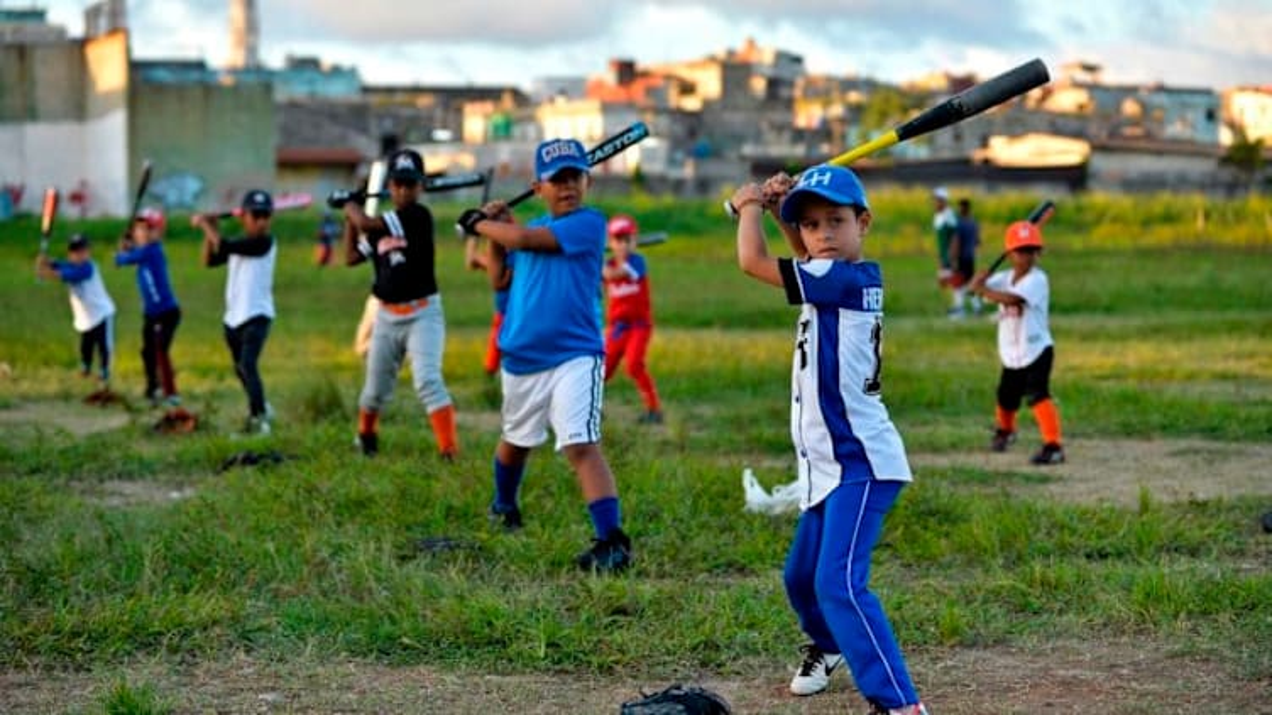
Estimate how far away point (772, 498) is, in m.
9.922
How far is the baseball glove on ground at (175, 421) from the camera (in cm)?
1430.5
